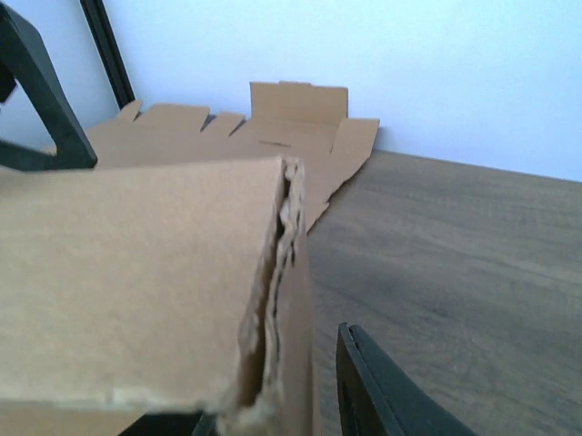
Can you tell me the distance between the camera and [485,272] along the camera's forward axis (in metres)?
0.289

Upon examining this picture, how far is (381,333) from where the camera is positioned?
0.250 m

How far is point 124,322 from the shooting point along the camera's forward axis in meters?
0.063

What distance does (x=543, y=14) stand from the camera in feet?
1.165

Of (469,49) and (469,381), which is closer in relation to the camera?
(469,381)

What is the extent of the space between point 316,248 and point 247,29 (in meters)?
0.392

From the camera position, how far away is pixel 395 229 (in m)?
0.346

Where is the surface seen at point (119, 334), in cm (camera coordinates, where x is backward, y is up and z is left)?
(-6.1, -2.0, 3.0)

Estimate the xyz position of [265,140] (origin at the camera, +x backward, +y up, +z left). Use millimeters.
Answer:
(-549, 120, 37)

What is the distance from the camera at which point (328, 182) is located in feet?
1.389

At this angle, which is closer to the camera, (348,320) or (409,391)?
(409,391)

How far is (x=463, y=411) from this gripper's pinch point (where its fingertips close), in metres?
0.165

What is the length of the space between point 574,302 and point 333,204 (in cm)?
22.3

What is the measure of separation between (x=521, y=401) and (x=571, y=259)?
15.1 cm

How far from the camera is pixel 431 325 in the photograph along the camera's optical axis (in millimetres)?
252

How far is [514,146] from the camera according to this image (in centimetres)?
43.0

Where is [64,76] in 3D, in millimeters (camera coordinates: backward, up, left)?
(-675, 272, 433)

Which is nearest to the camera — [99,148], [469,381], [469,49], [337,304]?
[469,381]

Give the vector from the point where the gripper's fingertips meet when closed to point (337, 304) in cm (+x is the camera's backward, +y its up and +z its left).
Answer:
(-18.0, -3.3, -3.6)

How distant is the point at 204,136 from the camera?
1.931 feet

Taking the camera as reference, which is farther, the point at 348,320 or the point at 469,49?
the point at 469,49

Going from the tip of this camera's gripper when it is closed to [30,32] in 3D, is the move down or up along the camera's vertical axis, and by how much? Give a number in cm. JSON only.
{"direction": "up", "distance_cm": 11.1}

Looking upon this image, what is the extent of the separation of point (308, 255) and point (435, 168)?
221mm

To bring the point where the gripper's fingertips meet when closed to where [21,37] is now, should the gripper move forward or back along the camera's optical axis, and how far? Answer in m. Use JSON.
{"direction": "forward", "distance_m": 0.042}

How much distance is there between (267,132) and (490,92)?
312 millimetres

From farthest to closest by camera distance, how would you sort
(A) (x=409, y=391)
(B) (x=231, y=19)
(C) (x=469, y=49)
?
(B) (x=231, y=19) → (C) (x=469, y=49) → (A) (x=409, y=391)

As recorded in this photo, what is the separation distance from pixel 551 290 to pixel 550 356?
0.063 meters
